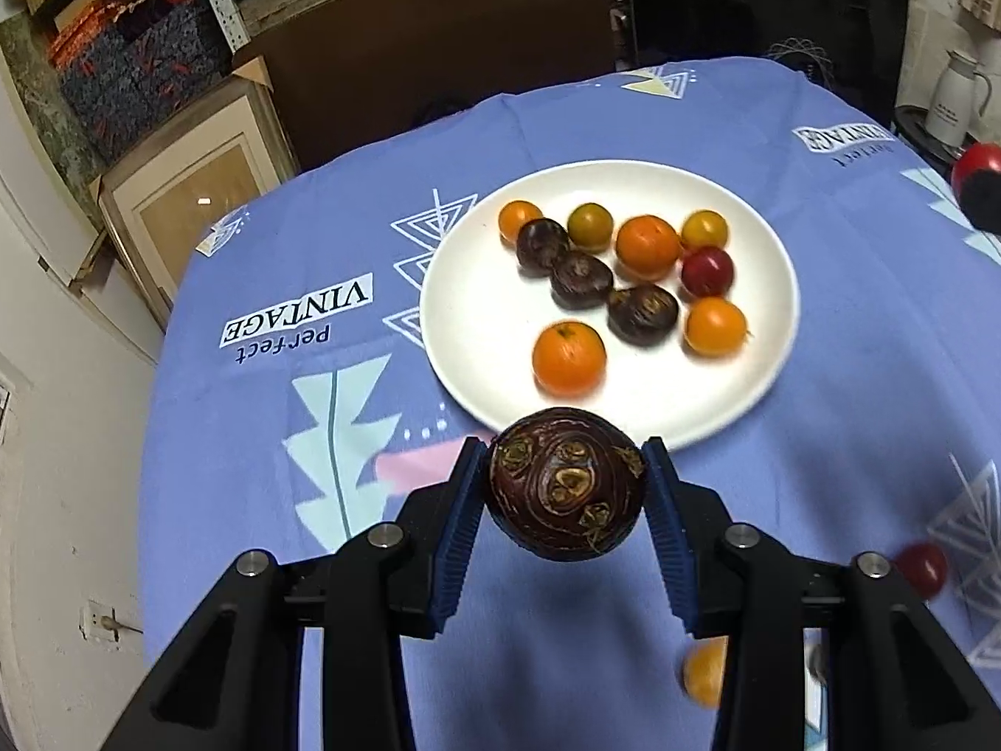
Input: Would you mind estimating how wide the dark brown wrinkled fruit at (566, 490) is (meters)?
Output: 0.037 m
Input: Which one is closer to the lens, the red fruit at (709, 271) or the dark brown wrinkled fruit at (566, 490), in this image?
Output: The dark brown wrinkled fruit
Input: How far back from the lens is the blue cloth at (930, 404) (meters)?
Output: 0.240 m
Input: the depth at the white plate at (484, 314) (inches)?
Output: 12.5 in
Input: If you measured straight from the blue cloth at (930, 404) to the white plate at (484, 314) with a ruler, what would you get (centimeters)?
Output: 33.1 cm
